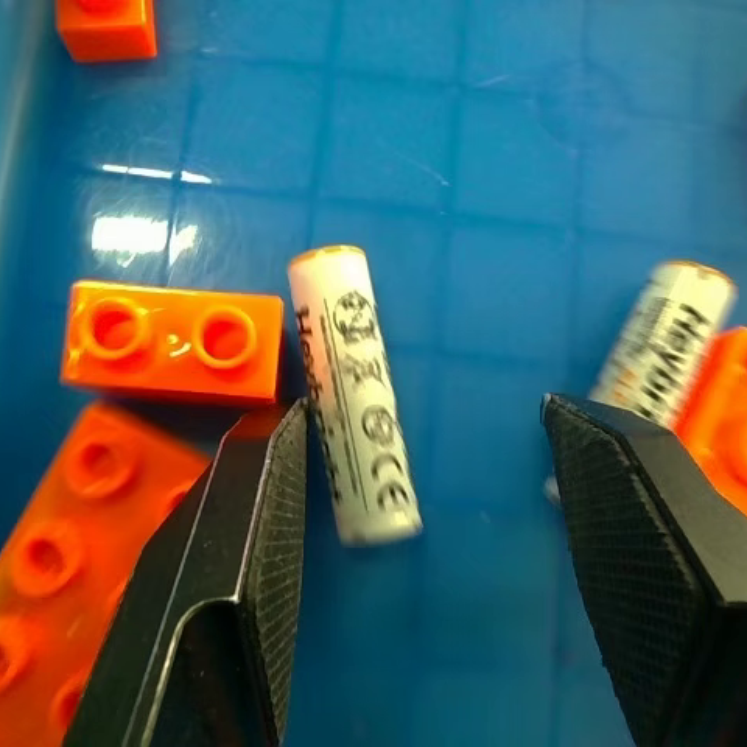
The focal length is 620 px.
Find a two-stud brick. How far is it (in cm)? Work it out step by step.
Position in the image: (173, 344)
Endpoints: (66, 334), (280, 352)
Apparent size = √((280 - 66)² + (352 - 334)²) = 215 px
True size ≈ 3.2 cm
Distance = focal length × true size / apparent size = 620 × 3.2 / 215 = 9.2 cm
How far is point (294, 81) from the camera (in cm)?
12.5
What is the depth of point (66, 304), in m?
0.112
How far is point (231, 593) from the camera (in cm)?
6.1
